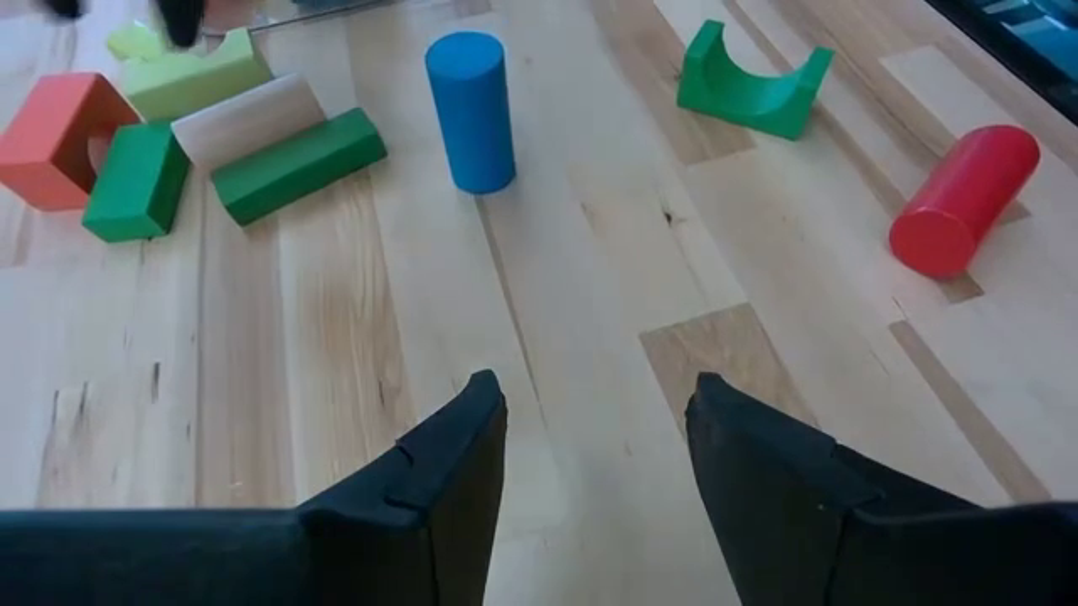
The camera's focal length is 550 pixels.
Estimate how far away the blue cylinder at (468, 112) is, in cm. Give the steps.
Physical size: about 2.7 cm
Edges: (438, 116), (507, 109)
Size in the image = sqrt((507 - 438)^2 + (116 - 109)^2) = 69 px
Distance = focal length * physical size / size in the image = 550 * 2.7 / 69 = 21.5 cm
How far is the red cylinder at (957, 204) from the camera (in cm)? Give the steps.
Physical size: about 6.8 cm
Edges: (912, 269), (1012, 127)
Size in the image = sqrt((1012 - 912)^2 + (269 - 127)^2) = 174 px
Distance = focal length * physical size / size in the image = 550 * 6.8 / 174 = 21.5 cm
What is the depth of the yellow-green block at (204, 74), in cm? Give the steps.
Physical size: about 6.3 cm
Edges: (127, 96), (261, 58)
Size in the image = sqrt((261 - 127)^2 + (96 - 58)^2) = 139 px
Distance = focal length * physical size / size in the image = 550 * 6.3 / 139 = 24.9 cm
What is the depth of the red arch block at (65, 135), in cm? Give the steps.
Physical size: about 6.7 cm
Edges: (25, 199), (103, 77)
Size in the image = sqrt((103 - 25)^2 + (199 - 77)^2) = 145 px
Distance = focal length * physical size / size in the image = 550 * 6.7 / 145 = 25.4 cm
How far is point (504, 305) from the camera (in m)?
0.216
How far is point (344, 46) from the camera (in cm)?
30.7
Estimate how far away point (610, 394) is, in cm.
19.5
